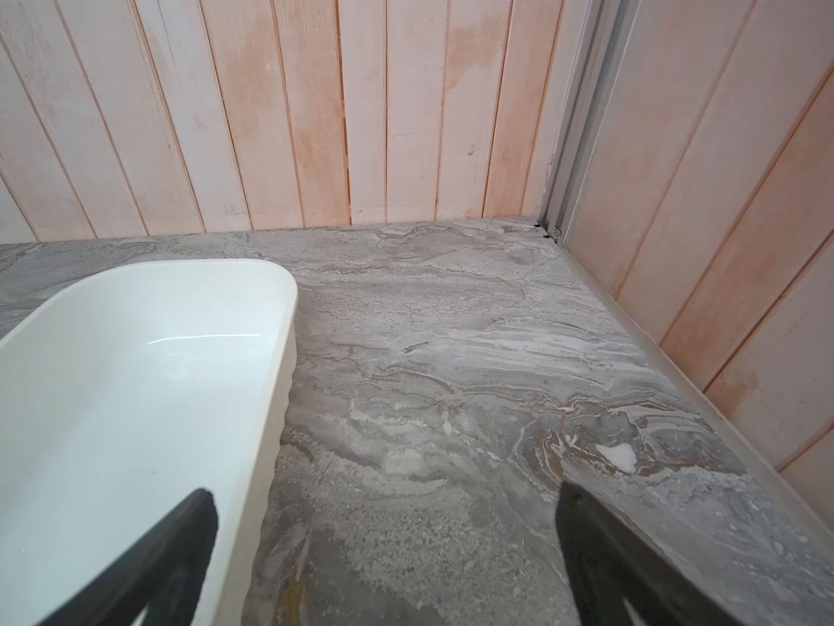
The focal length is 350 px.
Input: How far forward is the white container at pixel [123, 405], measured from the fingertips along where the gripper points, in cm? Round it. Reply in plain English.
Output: In the gripper's forward direction, the gap from the tips to the white container at pixel [123, 405] measures 12cm.
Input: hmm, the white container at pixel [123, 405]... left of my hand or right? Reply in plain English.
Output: With the gripper as reference, the white container at pixel [123, 405] sits to the left.
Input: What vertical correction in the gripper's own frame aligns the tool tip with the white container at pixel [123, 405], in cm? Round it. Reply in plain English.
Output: The gripper's vertical error to the white container at pixel [123, 405], expressed in its own frame, is 8cm down.
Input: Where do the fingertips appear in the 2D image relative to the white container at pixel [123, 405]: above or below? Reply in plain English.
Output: In the 2D image, the fingertips are below the white container at pixel [123, 405].
